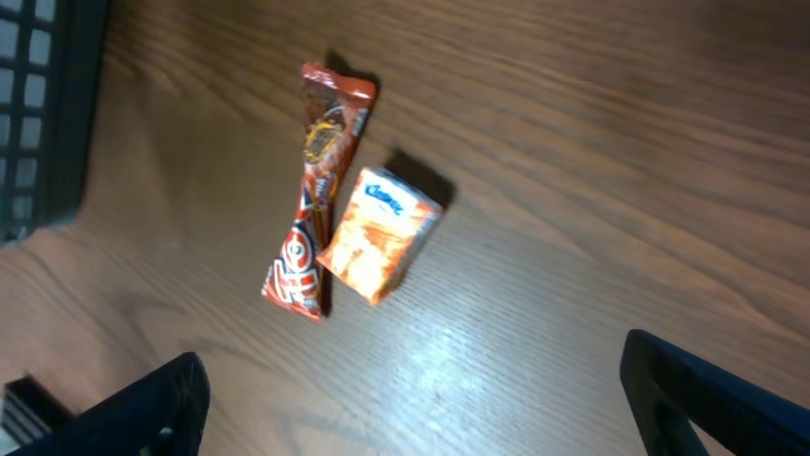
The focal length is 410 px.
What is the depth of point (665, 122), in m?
0.212
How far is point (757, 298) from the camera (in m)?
0.203
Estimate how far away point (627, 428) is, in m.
0.231
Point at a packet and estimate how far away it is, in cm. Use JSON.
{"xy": [342, 95], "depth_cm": 26.9}
